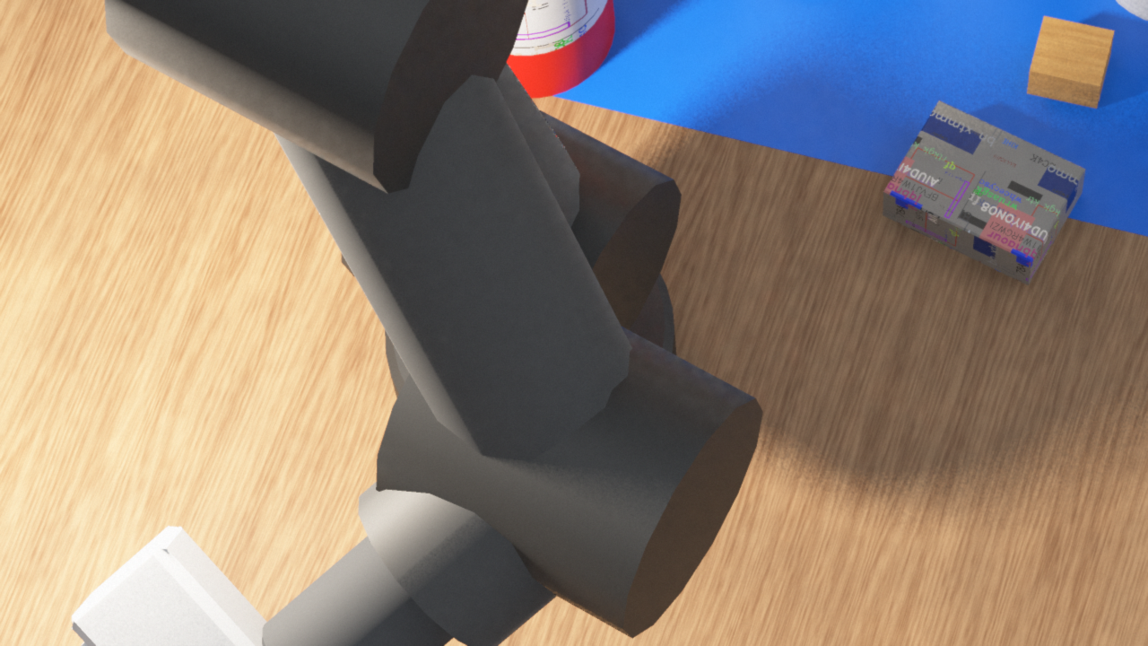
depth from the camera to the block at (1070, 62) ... 1.6m.
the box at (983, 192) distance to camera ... 1.5m.
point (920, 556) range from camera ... 1.5m.
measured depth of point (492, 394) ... 1.2m.
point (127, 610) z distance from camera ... 1.3m.
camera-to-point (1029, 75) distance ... 1.6m.
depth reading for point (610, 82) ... 1.6m.
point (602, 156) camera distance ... 1.4m.
